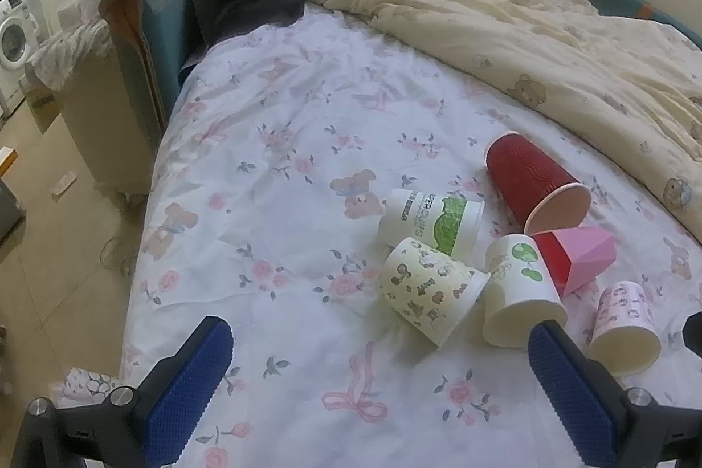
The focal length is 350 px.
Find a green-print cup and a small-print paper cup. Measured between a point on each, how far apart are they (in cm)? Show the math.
Green-print cup: at (441, 222), depth ≈ 28.6 cm
Small-print paper cup: at (426, 286), depth ≈ 24.4 cm
Difference across the image ≈ 4.9 cm
Depth difference = 28.6 − 24.4 = 4.2 cm
Straight-line distance = √(difference across the image² + depth difference²) = √(4.9² + 4.2²) = 6.5 cm
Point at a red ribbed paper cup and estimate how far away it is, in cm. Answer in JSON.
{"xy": [543, 196], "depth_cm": 31.4}
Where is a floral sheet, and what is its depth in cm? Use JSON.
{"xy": [337, 432], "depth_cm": 21.6}
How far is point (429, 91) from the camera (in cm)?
52.6
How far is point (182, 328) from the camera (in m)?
0.238
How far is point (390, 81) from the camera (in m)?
0.531
